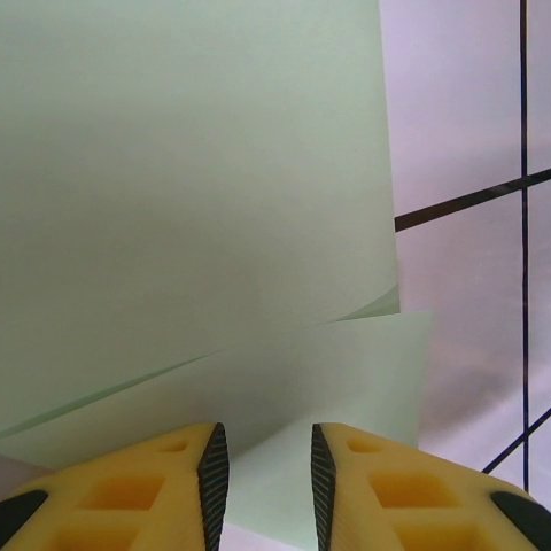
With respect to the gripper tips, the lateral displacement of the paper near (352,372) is 2.2 cm right.
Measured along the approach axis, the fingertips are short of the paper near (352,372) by 2.5 cm.
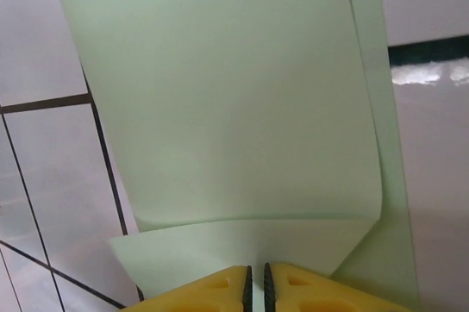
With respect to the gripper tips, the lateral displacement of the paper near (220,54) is 1.0 cm left.
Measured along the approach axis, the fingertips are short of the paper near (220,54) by 2.1 cm.
